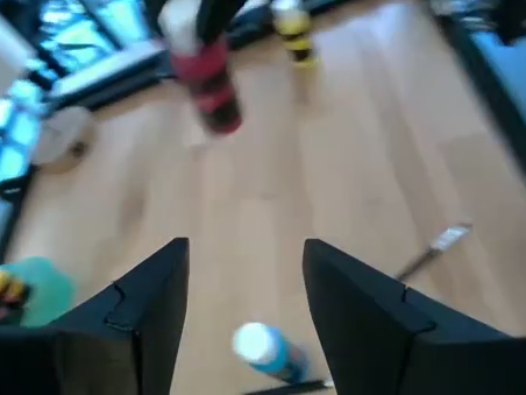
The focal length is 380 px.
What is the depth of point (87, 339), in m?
0.041
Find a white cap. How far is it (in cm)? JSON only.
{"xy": [255, 343], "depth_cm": 27.1}
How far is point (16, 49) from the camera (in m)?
0.578
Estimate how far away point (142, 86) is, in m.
0.719
